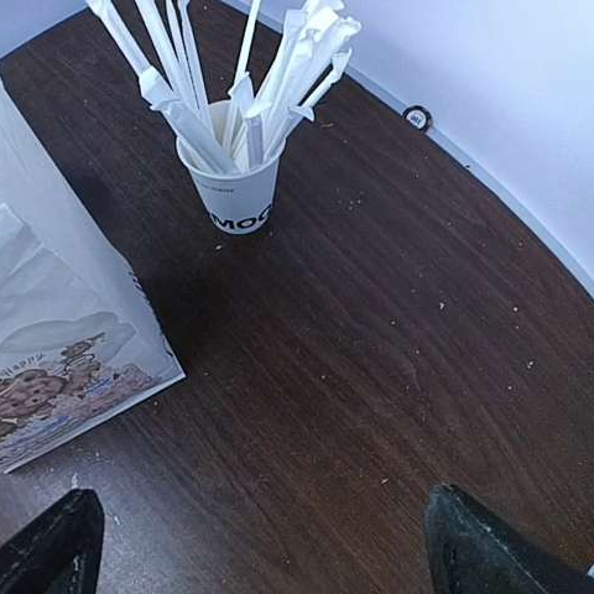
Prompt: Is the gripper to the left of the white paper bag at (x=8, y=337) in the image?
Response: No

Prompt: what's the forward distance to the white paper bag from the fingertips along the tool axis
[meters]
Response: 0.081

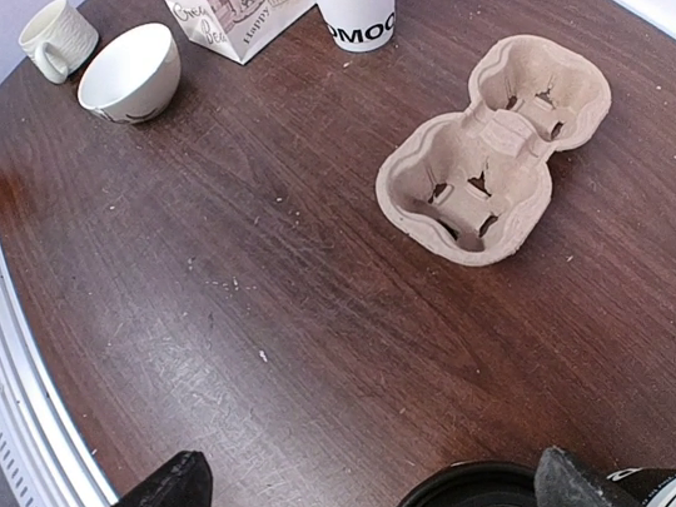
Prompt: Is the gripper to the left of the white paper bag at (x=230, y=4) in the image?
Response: No

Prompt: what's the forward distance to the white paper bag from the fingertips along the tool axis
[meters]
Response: 0.343

